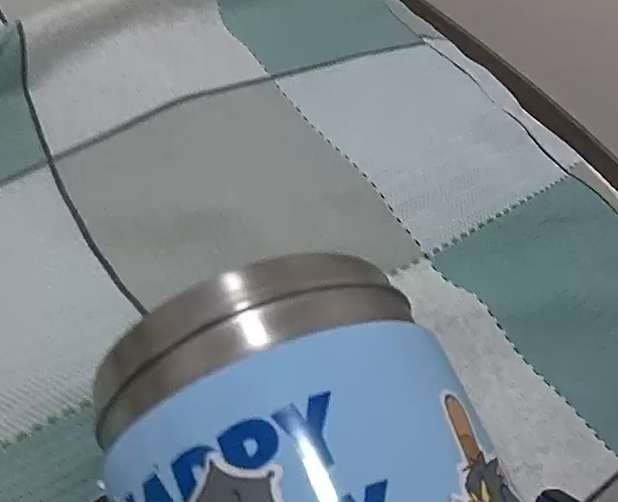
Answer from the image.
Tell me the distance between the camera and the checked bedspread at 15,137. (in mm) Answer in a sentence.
It's roughly 220 mm from the lens.
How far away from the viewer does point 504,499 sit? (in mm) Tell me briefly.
About 98 mm.
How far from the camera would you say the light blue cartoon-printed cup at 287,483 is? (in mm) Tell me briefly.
90 mm or so.
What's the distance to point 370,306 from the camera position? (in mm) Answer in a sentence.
I'd estimate 110 mm.
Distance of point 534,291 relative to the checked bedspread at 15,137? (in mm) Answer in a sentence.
I'd say 203 mm.
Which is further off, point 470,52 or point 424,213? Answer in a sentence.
The more distant is point 470,52.
